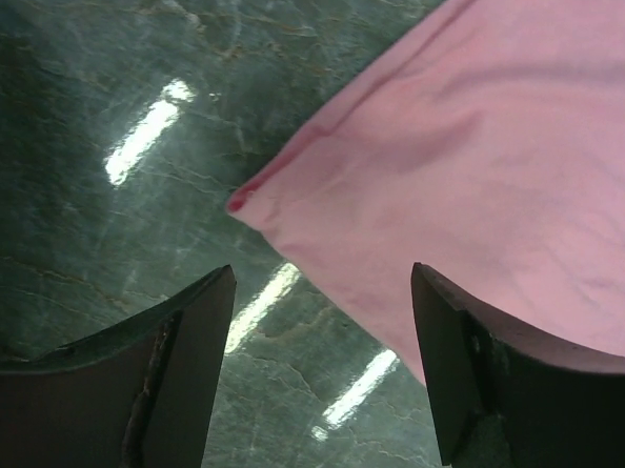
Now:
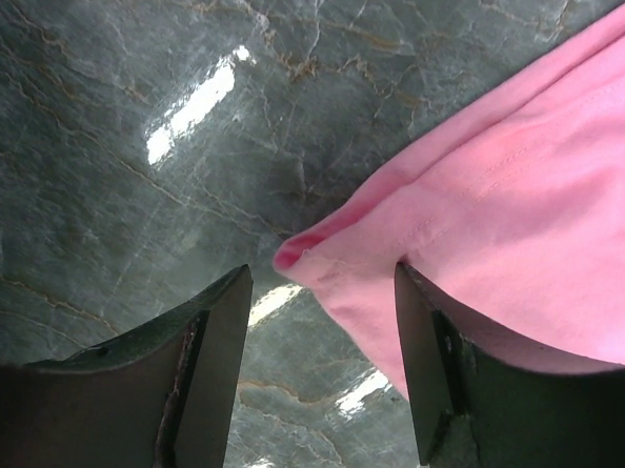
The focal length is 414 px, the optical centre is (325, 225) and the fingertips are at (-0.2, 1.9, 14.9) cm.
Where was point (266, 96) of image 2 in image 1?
[205, 78]
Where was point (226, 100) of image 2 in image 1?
[173, 84]
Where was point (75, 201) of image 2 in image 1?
[53, 179]
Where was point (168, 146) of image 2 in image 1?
[129, 126]
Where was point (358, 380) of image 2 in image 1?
[313, 311]
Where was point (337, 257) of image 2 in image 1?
[277, 200]
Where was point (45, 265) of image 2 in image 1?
[31, 239]
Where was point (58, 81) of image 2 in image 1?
[31, 80]
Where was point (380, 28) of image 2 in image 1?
[286, 18]
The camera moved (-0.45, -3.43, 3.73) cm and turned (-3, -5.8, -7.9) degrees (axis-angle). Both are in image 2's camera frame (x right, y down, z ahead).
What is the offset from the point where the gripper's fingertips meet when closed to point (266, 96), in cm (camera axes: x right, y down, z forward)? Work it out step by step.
Match in image 1: (205, 78)
Lens distortion: small
With the camera's turn undone = (205, 78) rotated by (3, 5.8, 7.9) degrees = (270, 44)
Shift in y = 44 - 96 = -52 px
Pixels from centre = 44 - 225 = -181 px
Depth = (focal length × move down - pixels from centre × move ahead) / shift = (414 × (-3.43) - (-181) × 3.73) / (-52) = (-1420.02 - (-675.13)) / (-52) = -744.89 / (-52) = 14.3 cm
Right of the camera = (x - centre x) × depth / focal length = (266 - 325) × 14.3 / 414 = -2.0 cm
Down from the camera = (y - centre y) × depth / focal length = (96 - 225) × 14.3 / 414 = -4.5 cm
Offset = (right, down, depth) - fingertips = (-2.0, -4.5, 14.3) - (-0.2, 1.9, 14.9) = (-1.8, -6.4, -0.6) cm
Between the fingers? no
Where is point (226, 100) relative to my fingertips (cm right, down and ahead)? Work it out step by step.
Match in image 1: (173, 84)
Lens distortion: small
With the camera's turn undone = (173, 84) rotated by (3, 5.8, 7.9) degrees = (238, 47)
Shift in y = 47 - 100 = -53 px
Pixels from centre = 47 - 225 = -178 px
Depth = (focal length × move down - pixels from centre × move ahead) / shift = (414 × (-3.43) - (-178) × 3.73) / (-53) = (-1420.02 - (-663.94)) / (-53) = -756.08 / (-53) = 14.3 cm
Right of the camera = (x - centre x) × depth / focal length = (226 - 325) × 14.3 / 414 = -3.4 cm
Down from the camera = (y - centre y) × depth / focal length = (100 - 225) × 14.3 / 414 = -4.3 cm
Offset = (right, down, depth) - fingertips = (-3.4, -4.3, 14.3) - (-0.2, 1.9, 14.9) = (-3.2, -6.2, -0.6) cm
Between the fingers? no
